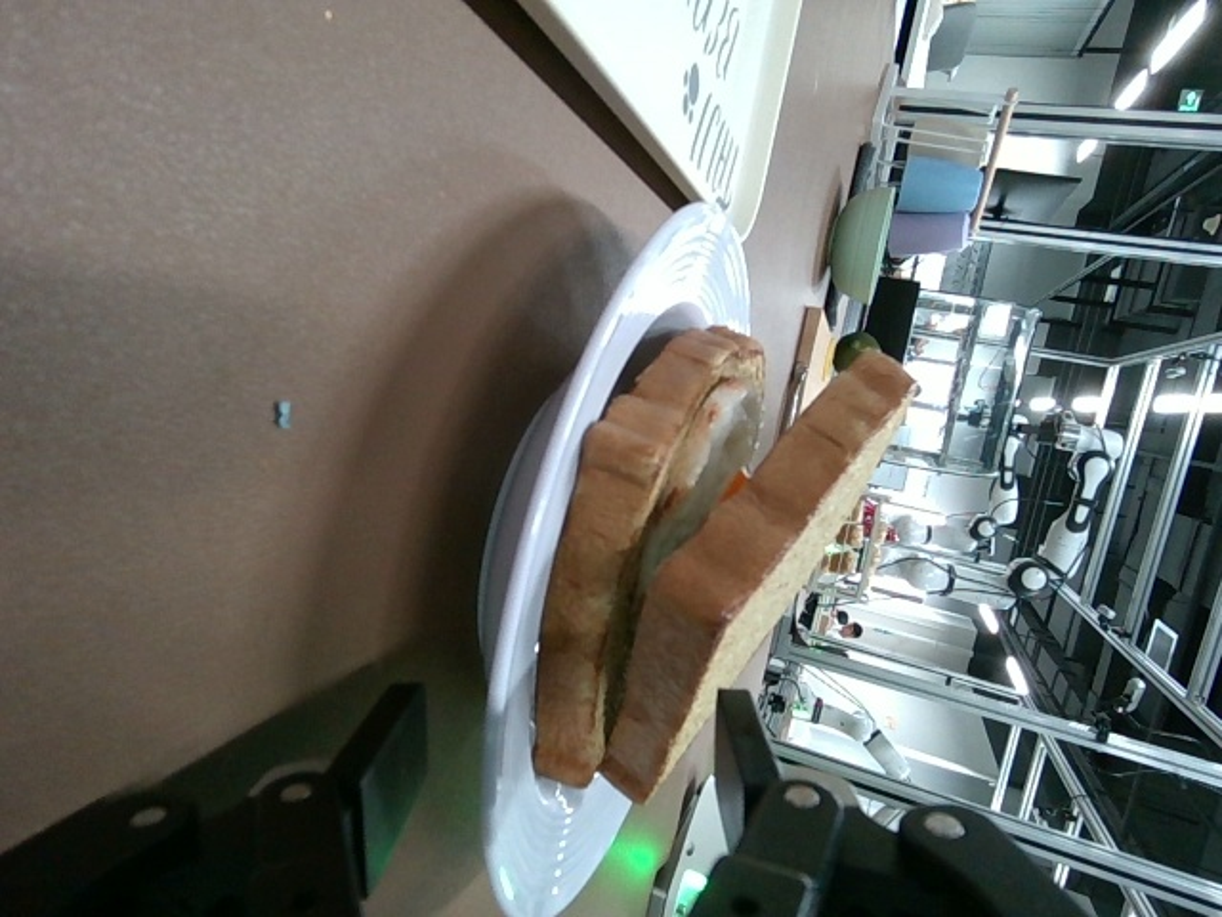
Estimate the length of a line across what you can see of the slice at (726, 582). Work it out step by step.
True span ≈ 14.3 cm
Edges: (607, 750), (887, 358)
Span in the image = sqrt((887 - 607)^2 + (750 - 358)^2) = 482 px
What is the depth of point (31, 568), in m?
0.088
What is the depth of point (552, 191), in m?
0.192
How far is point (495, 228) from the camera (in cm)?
17.1
